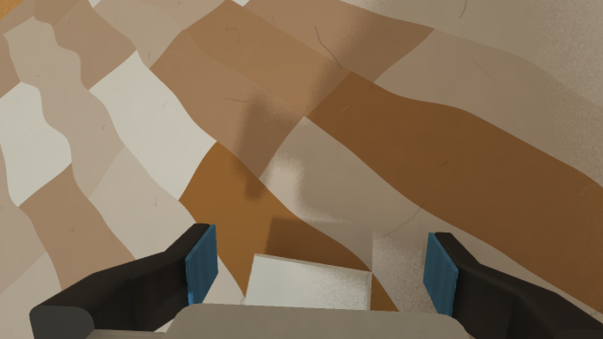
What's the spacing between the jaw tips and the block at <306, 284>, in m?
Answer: 0.016 m
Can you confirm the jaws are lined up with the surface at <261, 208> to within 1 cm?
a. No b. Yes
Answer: a. No
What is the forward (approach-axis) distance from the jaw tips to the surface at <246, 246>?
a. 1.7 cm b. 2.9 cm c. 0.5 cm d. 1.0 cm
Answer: b. 2.9 cm
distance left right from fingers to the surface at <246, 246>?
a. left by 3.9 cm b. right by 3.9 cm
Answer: a. left by 3.9 cm
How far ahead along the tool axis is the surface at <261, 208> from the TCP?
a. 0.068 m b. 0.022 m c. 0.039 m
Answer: c. 0.039 m
